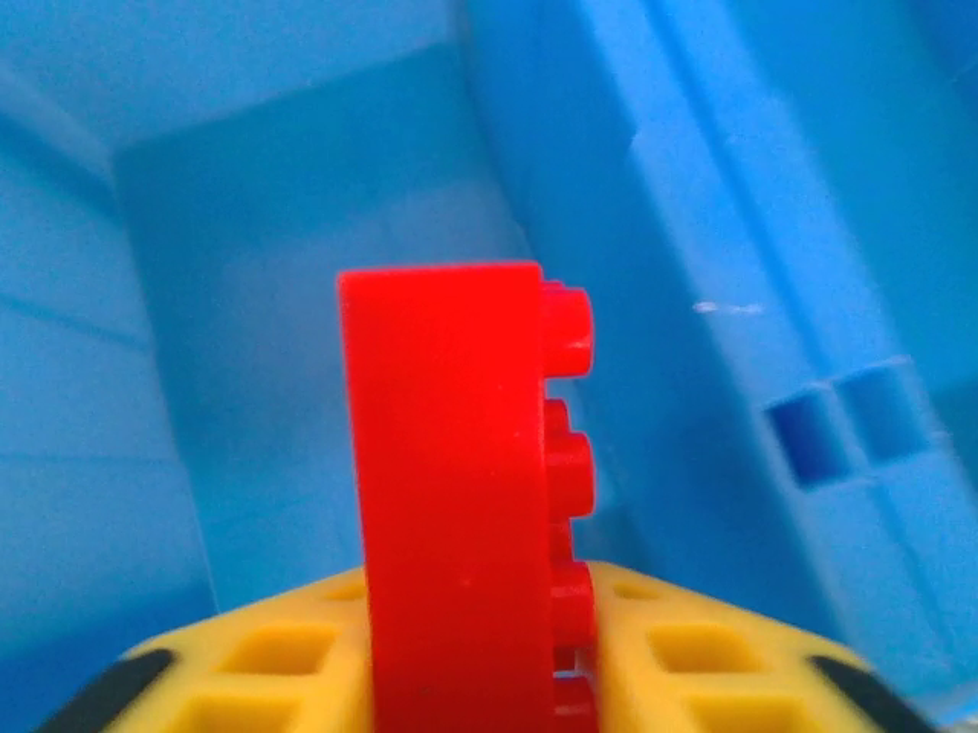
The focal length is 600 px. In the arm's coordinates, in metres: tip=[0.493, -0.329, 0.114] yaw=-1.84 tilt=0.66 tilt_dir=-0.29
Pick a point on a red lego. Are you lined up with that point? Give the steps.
Red lego: pixel (474, 466)
Going straight down, the gripper lands at: (489, 590)
Gap right in the picture ≈ -0.002 m
Gap up in the picture ≈ 0.017 m
Picture right, in the arm's axes = (cos(yaw), sin(yaw)) = (cos(-1.84), sin(-1.84)) = (-0.266, -0.964)
Picture up, in the arm's axes = (-sin(yaw), cos(yaw)) = (0.964, -0.266)
Move = gap right × picture right + gap up × picture up = -0.002 × (-0.266, -0.964) + 0.017 × (0.964, -0.266) = (0.017, -0.003) m
New position = tip + move = (0.493, -0.329) + (0.017, -0.003) = (0.510, -0.332) m
Length of the move = √(0.017² + (-0.003)²) = 0.017 m
Lined up (within 0.02 m)? 0.017 < 0.02, so yes
